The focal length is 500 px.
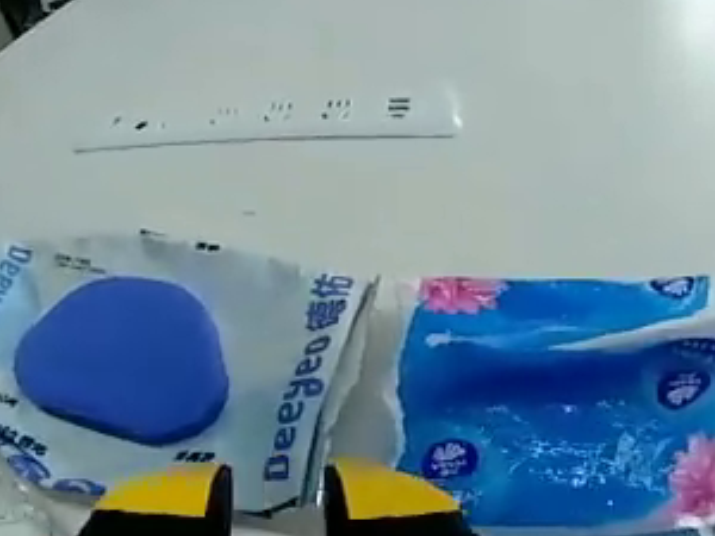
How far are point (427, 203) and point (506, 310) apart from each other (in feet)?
0.326

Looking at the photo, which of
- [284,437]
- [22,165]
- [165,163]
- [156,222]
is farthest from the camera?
[22,165]

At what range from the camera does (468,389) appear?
0.158m

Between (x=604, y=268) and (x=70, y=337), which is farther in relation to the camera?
(x=604, y=268)

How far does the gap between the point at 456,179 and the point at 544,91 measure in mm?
127

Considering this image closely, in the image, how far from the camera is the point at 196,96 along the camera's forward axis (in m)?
0.391

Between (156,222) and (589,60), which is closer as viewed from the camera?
(156,222)

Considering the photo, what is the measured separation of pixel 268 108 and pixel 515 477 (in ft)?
1.002

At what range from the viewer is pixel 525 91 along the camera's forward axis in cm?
34.1

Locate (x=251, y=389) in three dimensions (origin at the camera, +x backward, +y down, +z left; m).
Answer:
(-0.193, 0.049, 0.041)

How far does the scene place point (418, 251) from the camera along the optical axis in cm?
25.0

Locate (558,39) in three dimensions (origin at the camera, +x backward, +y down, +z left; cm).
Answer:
(-39.8, -20.0, -19.0)

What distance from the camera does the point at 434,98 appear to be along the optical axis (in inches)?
13.50

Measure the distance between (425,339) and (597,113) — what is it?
0.252m

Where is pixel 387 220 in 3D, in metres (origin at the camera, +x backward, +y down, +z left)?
(-0.267, -0.025, -0.016)

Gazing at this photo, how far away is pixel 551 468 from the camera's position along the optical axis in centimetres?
14.7

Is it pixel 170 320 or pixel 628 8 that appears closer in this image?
pixel 170 320

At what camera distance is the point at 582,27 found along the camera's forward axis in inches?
16.37

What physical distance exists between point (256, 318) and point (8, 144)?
1.245 feet

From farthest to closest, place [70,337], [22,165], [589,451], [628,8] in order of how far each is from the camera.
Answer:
1. [628,8]
2. [22,165]
3. [70,337]
4. [589,451]

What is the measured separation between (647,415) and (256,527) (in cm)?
14.4

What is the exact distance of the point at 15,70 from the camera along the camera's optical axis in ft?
1.878

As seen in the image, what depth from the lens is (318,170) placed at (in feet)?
0.990
